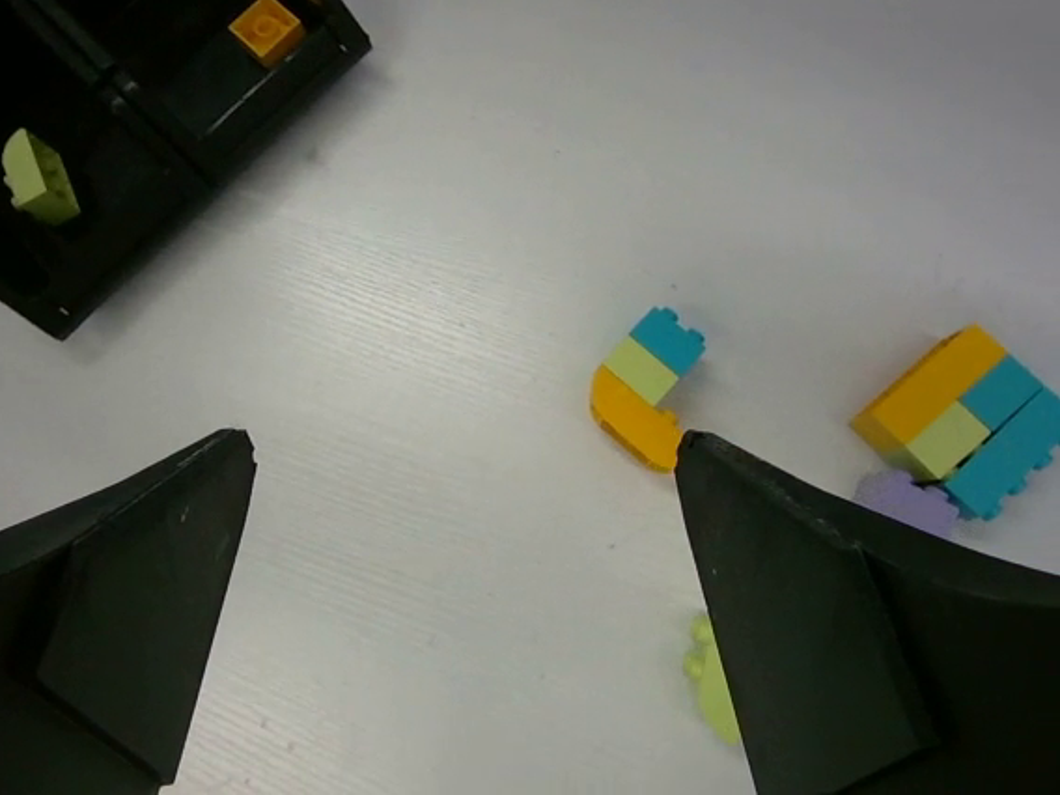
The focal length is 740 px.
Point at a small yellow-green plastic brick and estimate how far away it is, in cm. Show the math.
Pixel: (41, 193)
Endpoints: (20, 131), (52, 225)
Size in pixels = √((52 − 20)² + (225 − 131)²) = 99 px
Actual size ≈ 5.6 cm
Depth = focal length × actual size ÷ size in pixels = 740 × 5.6 ÷ 99 = 41.9 cm
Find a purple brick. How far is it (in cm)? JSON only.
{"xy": [891, 495], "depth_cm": 31.5}
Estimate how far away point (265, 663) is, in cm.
36.3
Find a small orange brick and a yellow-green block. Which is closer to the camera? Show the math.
Small orange brick: at (265, 28), depth ≈ 43.5 cm
Yellow-green block: at (629, 361), depth ≈ 34.5 cm
Comparison: 34.5 < 43.5
Closer to the camera: yellow-green block
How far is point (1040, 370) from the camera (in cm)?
34.5
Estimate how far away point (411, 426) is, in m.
0.38
